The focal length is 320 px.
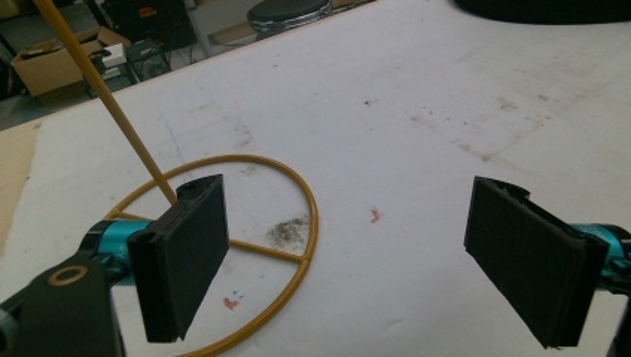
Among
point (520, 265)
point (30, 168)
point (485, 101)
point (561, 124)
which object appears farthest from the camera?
point (30, 168)

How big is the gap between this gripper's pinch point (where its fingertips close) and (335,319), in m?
0.078

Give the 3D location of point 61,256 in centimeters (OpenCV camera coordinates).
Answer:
(-17.5, 5.4, 22.0)

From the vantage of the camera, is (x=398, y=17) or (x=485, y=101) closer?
(x=485, y=101)

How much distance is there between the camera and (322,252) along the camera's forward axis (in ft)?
0.624

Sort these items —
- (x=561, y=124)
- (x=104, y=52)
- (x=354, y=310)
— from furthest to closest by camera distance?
(x=104, y=52) > (x=561, y=124) > (x=354, y=310)

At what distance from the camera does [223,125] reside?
0.313 metres

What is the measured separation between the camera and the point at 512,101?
269 mm

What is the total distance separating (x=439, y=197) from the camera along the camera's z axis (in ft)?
0.676

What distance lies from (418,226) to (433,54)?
245 millimetres

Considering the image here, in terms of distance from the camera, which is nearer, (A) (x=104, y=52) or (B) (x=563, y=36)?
(B) (x=563, y=36)

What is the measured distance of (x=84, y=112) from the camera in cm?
38.9

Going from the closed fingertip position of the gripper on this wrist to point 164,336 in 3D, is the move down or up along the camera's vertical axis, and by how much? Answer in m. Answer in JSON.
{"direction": "down", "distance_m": 0.027}

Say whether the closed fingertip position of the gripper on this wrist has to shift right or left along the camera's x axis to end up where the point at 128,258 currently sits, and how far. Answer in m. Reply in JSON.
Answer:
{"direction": "left", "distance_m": 0.052}

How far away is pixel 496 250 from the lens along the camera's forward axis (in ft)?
0.295

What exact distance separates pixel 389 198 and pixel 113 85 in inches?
56.98

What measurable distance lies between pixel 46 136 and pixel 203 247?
1.275 feet

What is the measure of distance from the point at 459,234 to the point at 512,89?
173mm

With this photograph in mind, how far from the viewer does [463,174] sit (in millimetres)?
217

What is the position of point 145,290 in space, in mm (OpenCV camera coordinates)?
(-36, 24, 68)

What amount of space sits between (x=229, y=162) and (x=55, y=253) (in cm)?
13.6

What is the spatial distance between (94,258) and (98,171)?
26.4cm

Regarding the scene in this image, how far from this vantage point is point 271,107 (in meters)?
0.324

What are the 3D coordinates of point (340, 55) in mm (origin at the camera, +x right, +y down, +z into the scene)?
(30, -150, 392)

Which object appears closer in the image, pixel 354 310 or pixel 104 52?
pixel 354 310

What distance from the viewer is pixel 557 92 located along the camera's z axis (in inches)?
10.59

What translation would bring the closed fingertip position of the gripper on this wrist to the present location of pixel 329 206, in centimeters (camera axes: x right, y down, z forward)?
(0.0, 1.1, 10.2)
